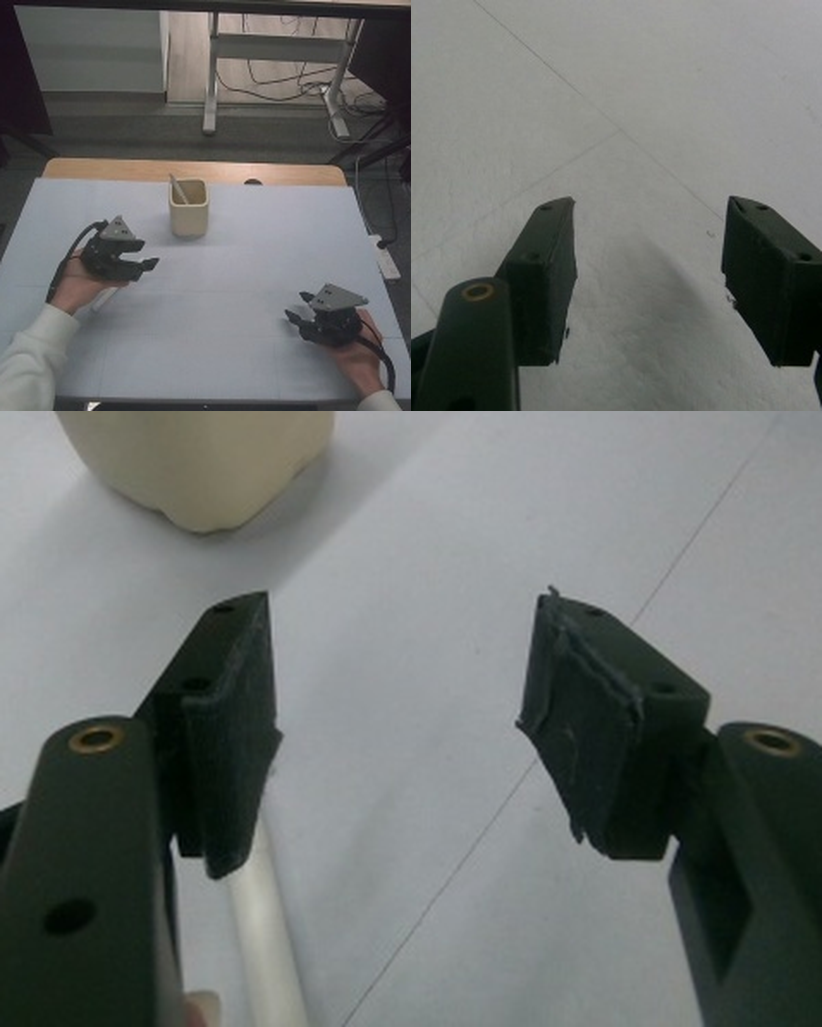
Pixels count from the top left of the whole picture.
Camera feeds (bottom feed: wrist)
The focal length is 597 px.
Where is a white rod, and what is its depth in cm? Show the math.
Location: (258, 932)
Edges: (239, 932), (287, 923)
Size in the image = √((287 − 239)² + (932 − 923)²) = 49 px
Physical size ≈ 1.3 cm
Depth = focal length × physical size ÷ size in the image = 597 × 1.3 ÷ 49 = 15.8 cm
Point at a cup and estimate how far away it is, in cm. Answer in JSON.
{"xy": [199, 440], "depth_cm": 17.8}
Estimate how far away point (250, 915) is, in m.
0.16
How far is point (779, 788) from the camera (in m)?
0.07
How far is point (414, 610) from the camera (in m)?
0.21
